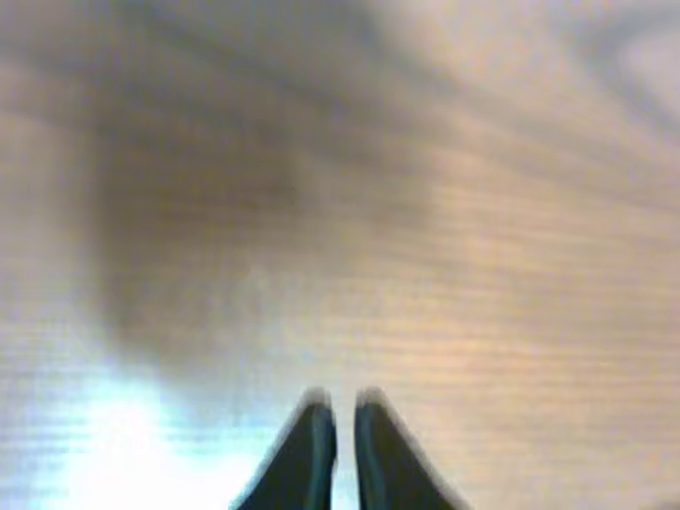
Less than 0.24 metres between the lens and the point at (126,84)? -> yes
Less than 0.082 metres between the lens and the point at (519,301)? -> no
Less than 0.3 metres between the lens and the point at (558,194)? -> yes
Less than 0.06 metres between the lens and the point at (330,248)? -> no
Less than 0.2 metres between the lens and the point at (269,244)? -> yes
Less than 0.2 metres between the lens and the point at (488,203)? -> yes
